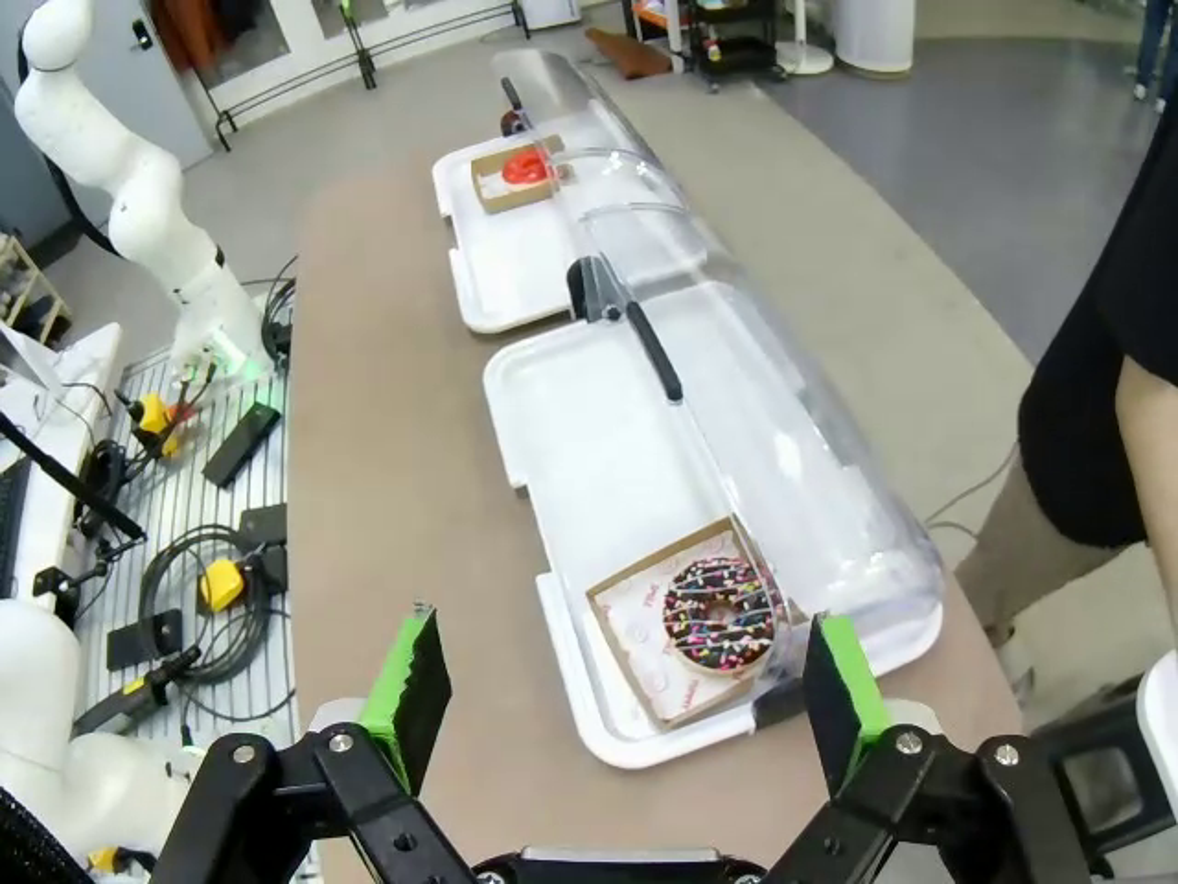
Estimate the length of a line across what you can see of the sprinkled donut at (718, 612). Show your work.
True size ≈ 9.1 cm
Edges: (692, 565), (743, 667)
Size in the image = √((743 − 692)² + (667 − 565)²) = 114 px
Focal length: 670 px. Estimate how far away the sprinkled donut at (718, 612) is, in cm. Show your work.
Distance from the camera = focal length × true size ÷ size in the image = 670 × 9.1 ÷ 114 = 53.5 cm
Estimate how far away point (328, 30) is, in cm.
341.4
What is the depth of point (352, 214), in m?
1.004
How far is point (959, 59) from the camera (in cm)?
279.6
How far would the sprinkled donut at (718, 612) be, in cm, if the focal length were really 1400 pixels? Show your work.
Distance from the camera = focal length × true size ÷ size in the image = 1400 × 9.1 ÷ 114 = 111.8 cm
